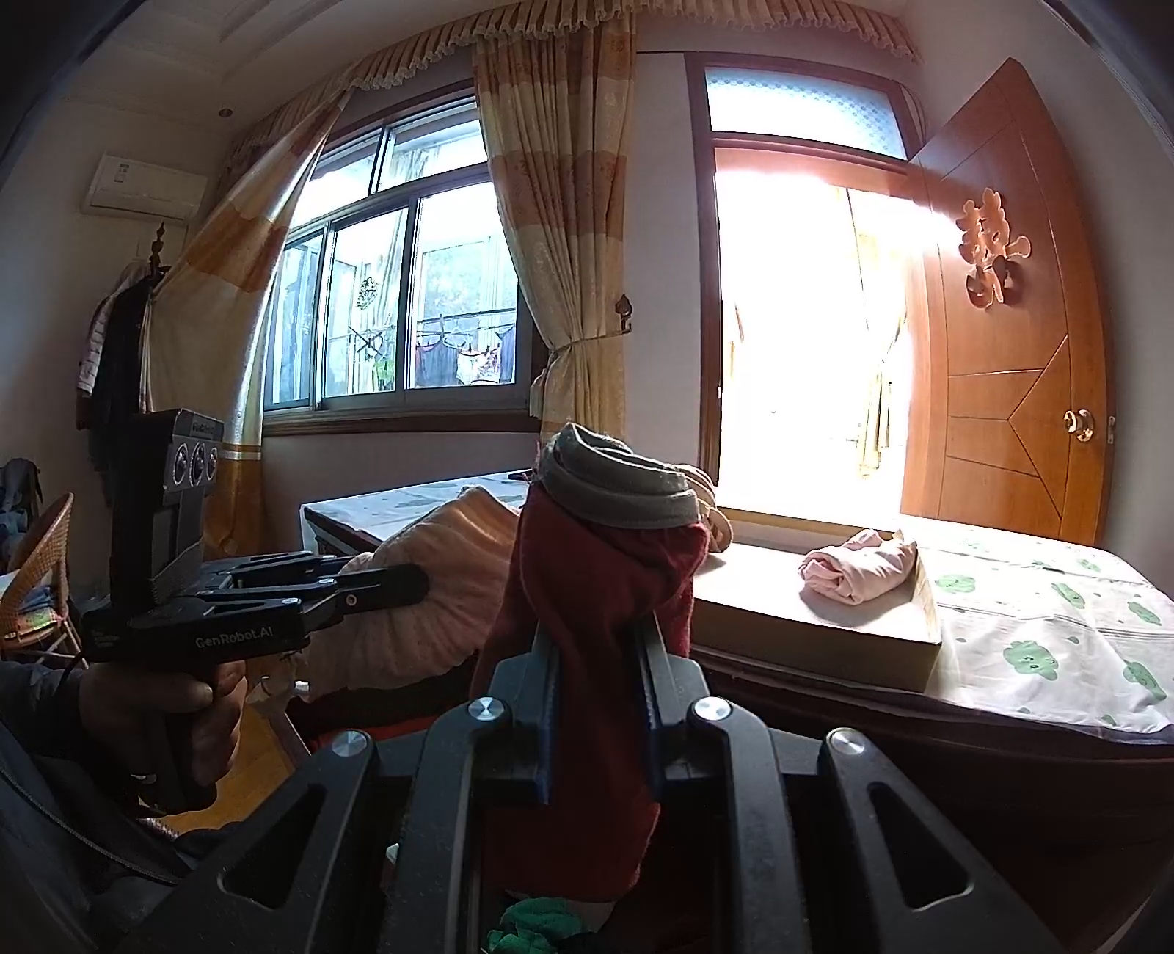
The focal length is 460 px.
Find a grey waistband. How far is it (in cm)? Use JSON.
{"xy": [593, 475], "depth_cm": 11.9}
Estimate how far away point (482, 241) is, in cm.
148.0
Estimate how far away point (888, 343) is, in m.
2.320
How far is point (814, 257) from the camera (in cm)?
235.2
